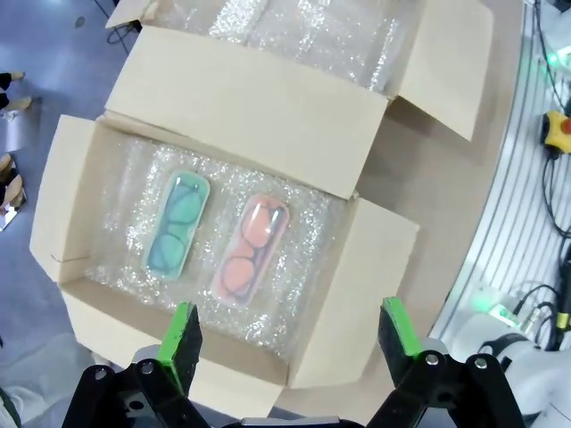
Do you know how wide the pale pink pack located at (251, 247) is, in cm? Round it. 6 centimetres
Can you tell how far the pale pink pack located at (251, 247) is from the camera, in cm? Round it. 46 centimetres
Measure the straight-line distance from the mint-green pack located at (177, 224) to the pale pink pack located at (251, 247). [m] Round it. 0.12 metres
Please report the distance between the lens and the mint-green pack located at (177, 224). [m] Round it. 0.46 metres
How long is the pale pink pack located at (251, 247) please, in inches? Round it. 7 inches
